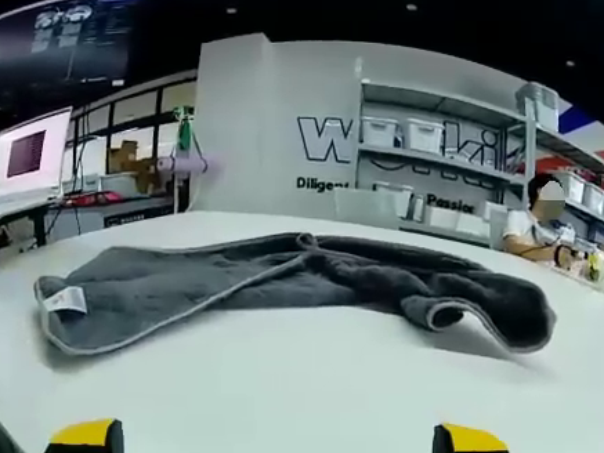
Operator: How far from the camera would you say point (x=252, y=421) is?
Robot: 14.7cm
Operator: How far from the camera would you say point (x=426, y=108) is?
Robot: 246.3cm
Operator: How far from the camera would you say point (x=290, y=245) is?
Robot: 44.9cm
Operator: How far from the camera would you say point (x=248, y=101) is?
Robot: 281.1cm
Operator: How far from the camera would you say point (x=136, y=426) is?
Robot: 12.3cm
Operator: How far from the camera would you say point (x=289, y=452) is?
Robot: 12.5cm
